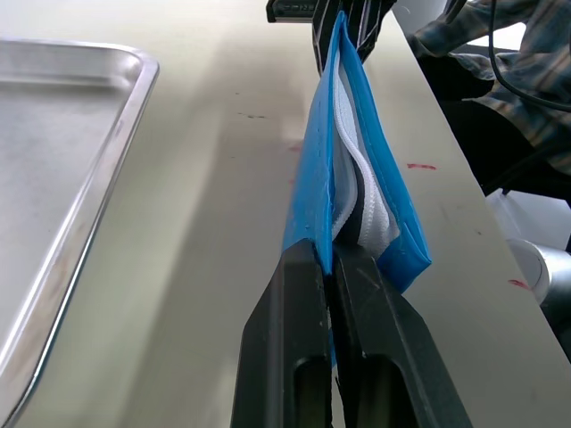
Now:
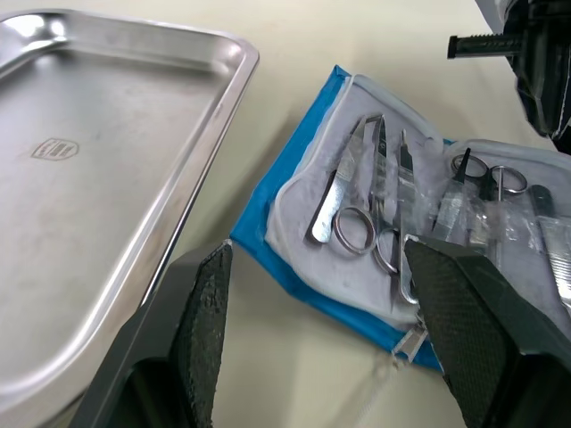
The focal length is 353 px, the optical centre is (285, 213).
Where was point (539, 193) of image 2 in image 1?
moved
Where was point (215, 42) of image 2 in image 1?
[111, 56]
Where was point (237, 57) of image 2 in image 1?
[136, 69]
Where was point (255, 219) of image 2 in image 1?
moved
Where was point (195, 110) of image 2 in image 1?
[97, 129]
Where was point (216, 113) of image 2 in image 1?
[116, 131]
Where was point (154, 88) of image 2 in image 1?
[50, 111]
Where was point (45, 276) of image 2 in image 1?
out of view
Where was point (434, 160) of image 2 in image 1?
hidden
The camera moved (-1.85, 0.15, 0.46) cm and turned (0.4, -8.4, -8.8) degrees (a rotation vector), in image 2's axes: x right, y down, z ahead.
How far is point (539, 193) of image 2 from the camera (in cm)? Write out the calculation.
Match in image 1: it moved, so can't triangulate
Estimated depth ≈ 18.7 cm
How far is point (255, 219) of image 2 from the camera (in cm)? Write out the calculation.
Match in image 1: it moved, so can't triangulate
Estimated depth ≈ 13.4 cm
